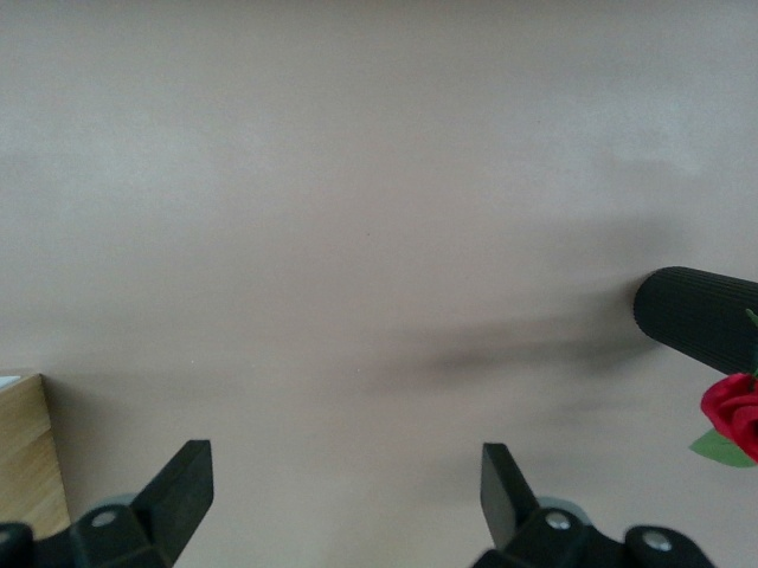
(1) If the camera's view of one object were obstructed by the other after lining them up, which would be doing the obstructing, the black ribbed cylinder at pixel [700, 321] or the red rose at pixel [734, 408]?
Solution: The red rose.
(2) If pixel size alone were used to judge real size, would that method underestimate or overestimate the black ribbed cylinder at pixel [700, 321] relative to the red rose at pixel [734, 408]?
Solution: Underestimate.
